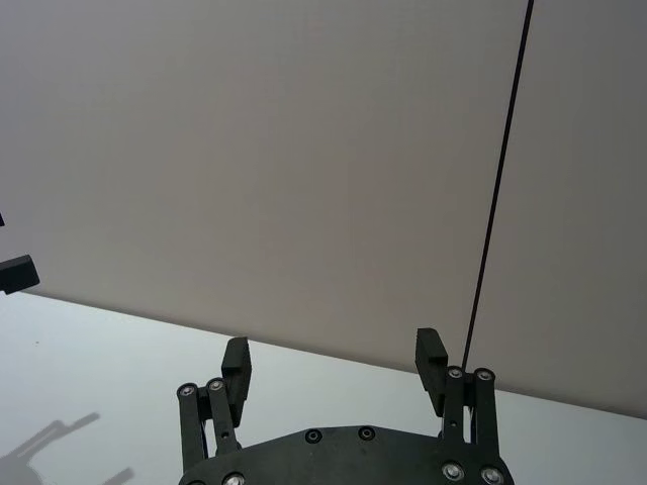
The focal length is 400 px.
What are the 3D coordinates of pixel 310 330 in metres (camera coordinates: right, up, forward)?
(-0.019, -0.113, 0.509)

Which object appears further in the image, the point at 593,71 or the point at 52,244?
the point at 52,244

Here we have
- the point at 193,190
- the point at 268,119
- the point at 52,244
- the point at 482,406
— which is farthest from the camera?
the point at 52,244

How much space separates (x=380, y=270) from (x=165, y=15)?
0.388m

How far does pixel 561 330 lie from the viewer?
16.85 inches

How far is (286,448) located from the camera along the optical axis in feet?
0.321

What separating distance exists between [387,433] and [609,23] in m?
0.421

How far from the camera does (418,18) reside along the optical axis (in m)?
0.389

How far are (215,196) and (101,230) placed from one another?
0.195 metres

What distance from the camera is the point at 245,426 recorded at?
0.379 meters

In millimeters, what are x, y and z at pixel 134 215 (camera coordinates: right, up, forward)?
(-259, 36, 537)

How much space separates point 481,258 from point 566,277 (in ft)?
0.285

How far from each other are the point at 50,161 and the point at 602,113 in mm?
670

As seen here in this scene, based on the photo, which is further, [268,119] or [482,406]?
[268,119]

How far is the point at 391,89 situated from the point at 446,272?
0.207 metres

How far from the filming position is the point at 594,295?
411 mm

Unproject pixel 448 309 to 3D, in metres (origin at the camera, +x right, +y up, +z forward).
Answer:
(0.141, -0.077, 0.455)

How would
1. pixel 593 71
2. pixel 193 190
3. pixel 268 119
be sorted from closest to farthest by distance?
pixel 593 71 → pixel 268 119 → pixel 193 190

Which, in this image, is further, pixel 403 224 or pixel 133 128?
pixel 133 128

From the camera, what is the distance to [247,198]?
1.596 ft

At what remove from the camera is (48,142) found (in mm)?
543

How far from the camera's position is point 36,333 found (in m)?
0.471

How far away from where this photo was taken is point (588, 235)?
1.307 ft
